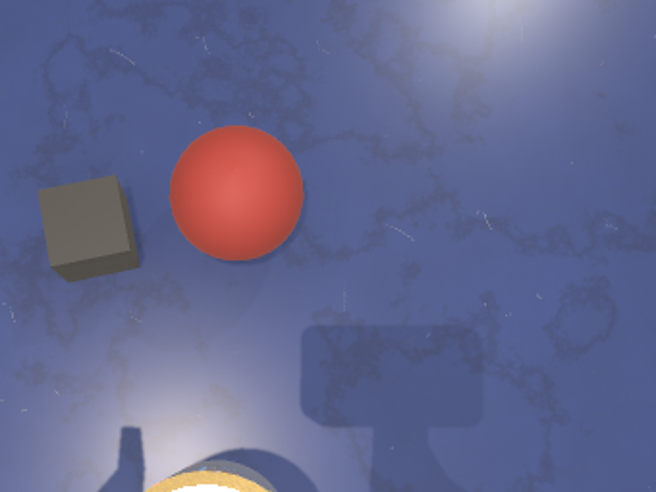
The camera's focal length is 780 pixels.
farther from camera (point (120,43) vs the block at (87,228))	point (120,43)
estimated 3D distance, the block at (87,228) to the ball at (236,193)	0.069m
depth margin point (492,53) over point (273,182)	0.086m
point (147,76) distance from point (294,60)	0.073m
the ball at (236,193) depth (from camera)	0.317m
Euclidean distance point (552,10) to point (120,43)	0.217m
